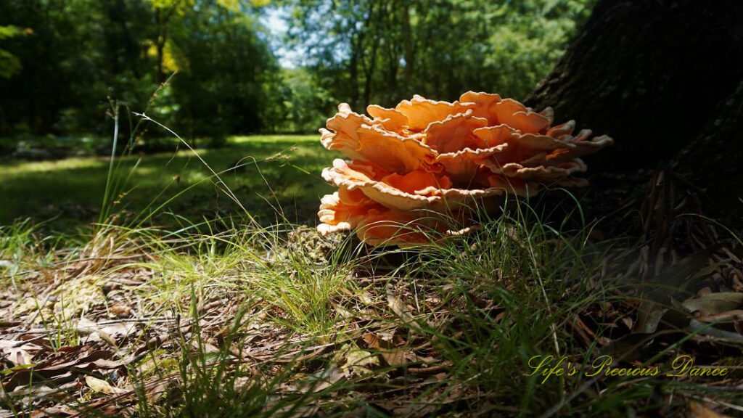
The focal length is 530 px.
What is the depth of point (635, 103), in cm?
87.4
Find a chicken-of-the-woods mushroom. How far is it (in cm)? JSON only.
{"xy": [440, 162], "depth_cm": 72.5}
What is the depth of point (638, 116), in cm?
86.9
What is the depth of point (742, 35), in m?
0.857
